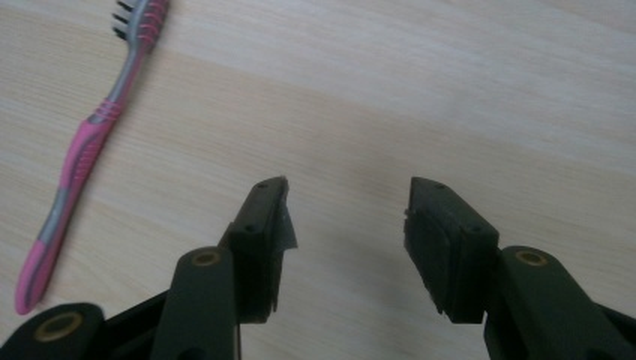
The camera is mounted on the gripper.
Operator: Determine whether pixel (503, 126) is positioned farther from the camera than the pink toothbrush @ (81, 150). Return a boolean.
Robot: False
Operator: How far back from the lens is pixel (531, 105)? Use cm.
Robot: 12.2 centimeters
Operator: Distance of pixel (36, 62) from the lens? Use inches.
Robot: 6.5 inches
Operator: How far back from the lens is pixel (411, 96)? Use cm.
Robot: 13.0 centimeters
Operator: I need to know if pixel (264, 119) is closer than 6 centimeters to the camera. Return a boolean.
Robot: False
